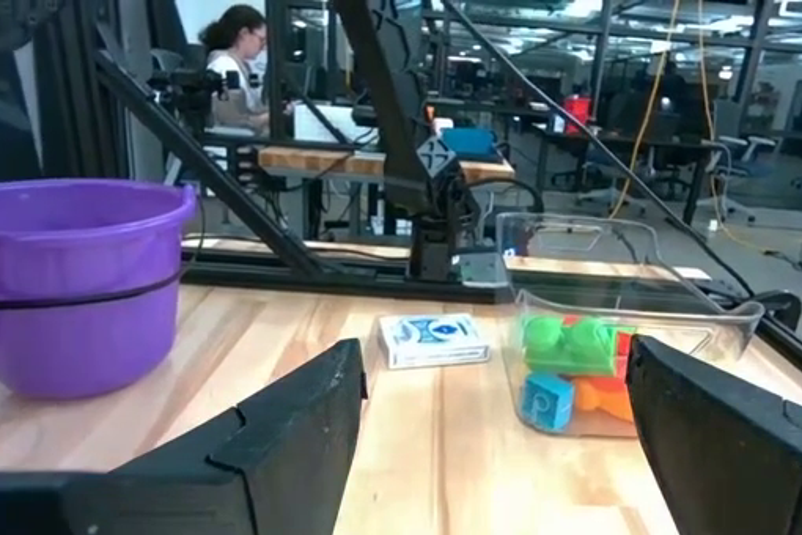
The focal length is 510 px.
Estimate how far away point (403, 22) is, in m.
0.46
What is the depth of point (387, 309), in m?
0.55
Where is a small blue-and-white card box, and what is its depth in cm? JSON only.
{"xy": [425, 339], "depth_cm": 46.2}
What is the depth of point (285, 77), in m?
1.67
